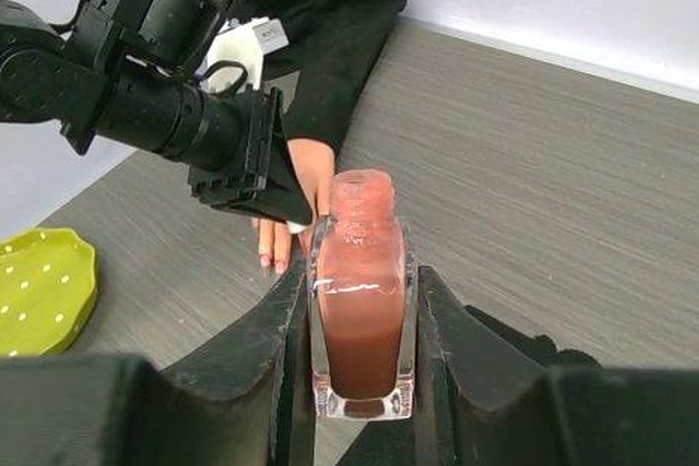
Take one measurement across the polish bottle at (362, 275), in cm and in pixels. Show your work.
Real span ~ 4.9 cm
Opposite edges: (362, 170), (362, 418)
Span in the image = 418 - 170 = 248 px
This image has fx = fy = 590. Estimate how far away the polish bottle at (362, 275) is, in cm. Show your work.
Distance = focal length * real span / span in the image = 590 * 4.9 / 248 = 11.7 cm
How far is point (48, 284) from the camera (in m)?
0.595
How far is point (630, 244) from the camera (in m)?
0.498
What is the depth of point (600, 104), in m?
0.623
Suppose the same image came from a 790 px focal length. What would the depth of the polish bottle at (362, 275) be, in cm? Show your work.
Distance = focal length * real span / span in the image = 790 * 4.9 / 248 = 15.6 cm
